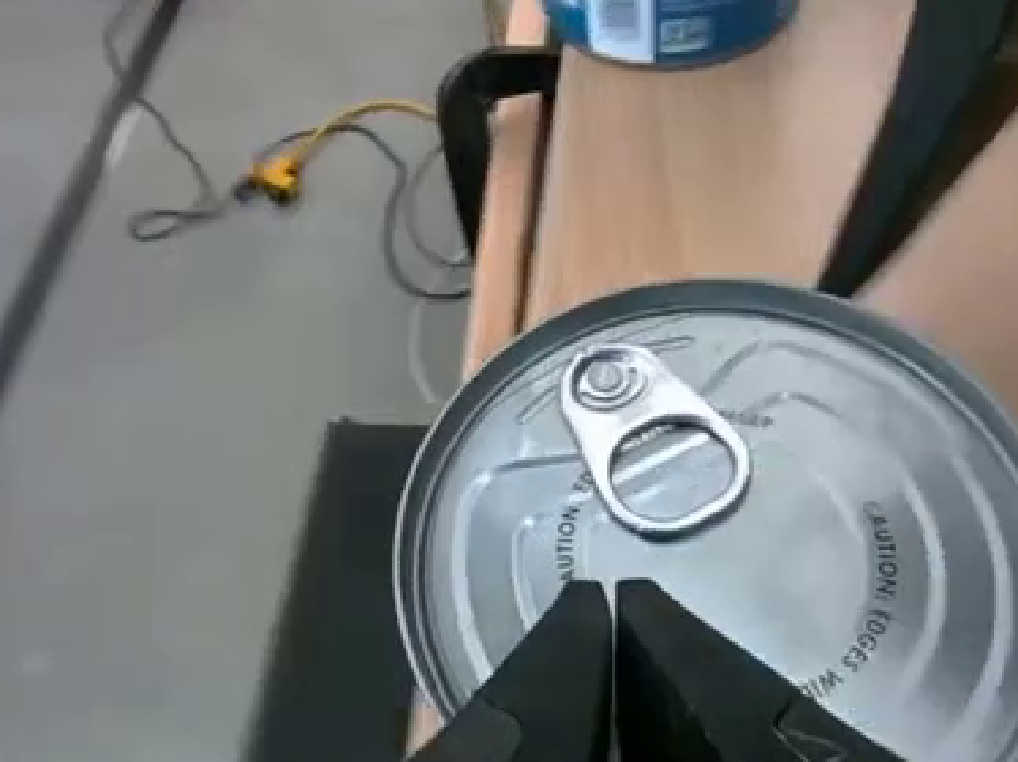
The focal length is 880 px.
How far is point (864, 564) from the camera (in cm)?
12.0
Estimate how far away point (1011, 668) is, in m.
0.11
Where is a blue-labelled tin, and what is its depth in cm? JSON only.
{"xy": [654, 17], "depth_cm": 23.6}
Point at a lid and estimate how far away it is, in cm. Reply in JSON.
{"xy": [856, 540], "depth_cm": 12.1}
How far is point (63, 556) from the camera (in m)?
1.35
